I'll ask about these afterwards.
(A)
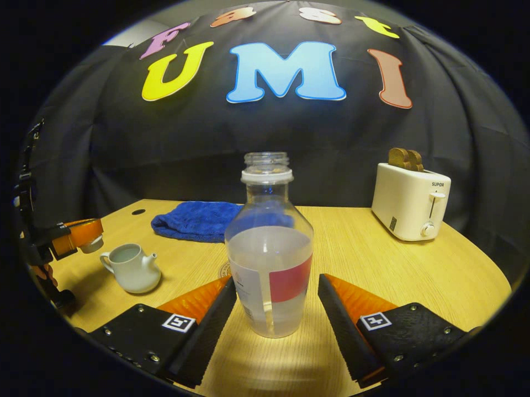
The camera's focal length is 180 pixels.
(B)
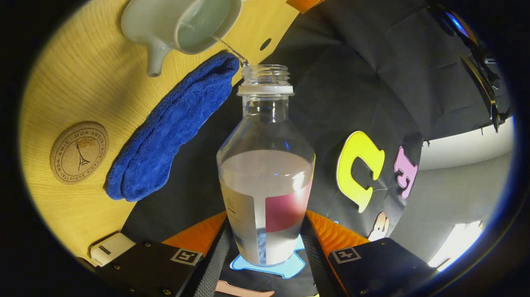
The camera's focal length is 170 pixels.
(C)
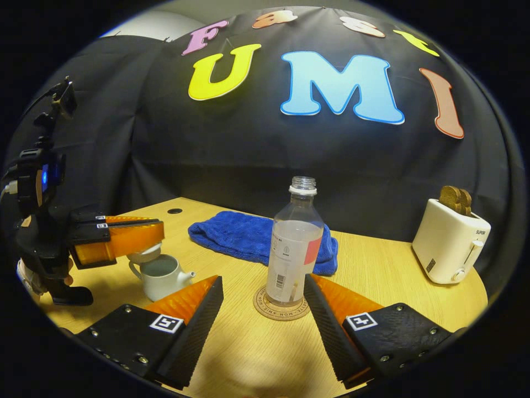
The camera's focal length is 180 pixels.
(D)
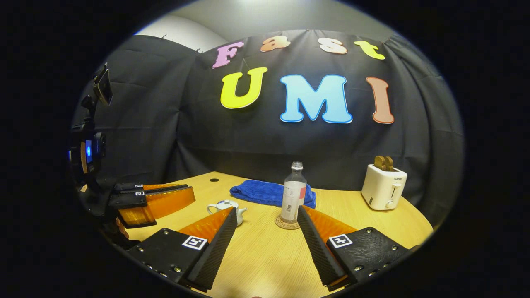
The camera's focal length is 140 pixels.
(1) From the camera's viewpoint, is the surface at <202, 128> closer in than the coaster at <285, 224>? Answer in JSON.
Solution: {"estimate": false}
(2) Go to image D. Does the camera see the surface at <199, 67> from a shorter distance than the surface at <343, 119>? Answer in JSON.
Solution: {"estimate": false}
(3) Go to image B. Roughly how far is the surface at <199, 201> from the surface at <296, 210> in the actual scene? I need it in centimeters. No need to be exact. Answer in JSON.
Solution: {"estimate_cm": 37}
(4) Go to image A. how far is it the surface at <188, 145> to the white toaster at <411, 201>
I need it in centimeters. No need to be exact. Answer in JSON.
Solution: {"estimate_cm": 64}
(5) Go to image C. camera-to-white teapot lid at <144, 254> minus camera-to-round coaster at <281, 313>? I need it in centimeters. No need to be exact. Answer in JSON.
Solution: {"estimate_cm": -3}
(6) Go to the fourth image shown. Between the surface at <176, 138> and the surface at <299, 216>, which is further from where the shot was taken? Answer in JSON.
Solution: {"estimate": "surface at <176, 138>"}
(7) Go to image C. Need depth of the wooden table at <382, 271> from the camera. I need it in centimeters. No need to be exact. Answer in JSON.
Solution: {"estimate_cm": 27}
